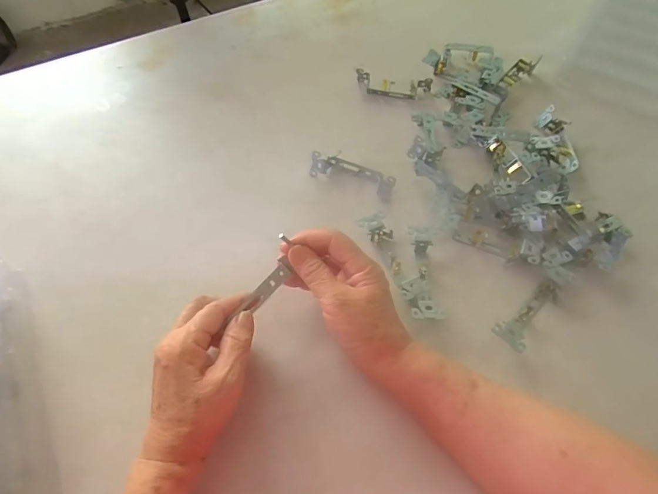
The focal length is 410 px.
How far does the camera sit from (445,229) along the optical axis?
1.471ft

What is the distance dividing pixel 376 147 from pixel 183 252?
10.68 inches

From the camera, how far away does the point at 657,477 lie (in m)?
0.274

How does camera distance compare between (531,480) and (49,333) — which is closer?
(531,480)

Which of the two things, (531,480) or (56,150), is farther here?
(56,150)

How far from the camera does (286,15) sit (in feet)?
2.263

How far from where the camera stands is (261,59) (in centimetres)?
64.9

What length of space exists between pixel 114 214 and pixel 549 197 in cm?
49.4

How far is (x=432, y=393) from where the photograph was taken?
0.324 meters

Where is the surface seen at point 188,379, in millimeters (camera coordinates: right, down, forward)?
(-104, 98, 307)

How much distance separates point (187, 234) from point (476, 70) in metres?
0.471

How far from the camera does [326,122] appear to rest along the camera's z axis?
55.4cm

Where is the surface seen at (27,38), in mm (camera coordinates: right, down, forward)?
(-1504, -1038, 2062)

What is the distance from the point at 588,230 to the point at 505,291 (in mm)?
103

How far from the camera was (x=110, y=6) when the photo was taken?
2155 millimetres

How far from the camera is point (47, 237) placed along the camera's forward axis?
46.3cm

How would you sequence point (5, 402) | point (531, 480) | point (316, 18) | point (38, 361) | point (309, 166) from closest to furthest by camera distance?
point (531, 480), point (5, 402), point (38, 361), point (309, 166), point (316, 18)

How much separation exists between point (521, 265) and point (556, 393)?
0.129 metres

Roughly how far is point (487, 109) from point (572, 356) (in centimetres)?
33.3

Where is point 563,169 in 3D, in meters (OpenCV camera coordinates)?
(0.279, -0.092, 0.491)

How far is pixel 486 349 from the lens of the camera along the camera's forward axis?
0.398 metres

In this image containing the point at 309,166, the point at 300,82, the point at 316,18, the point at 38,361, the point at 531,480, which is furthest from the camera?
the point at 316,18

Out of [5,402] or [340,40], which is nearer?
[5,402]
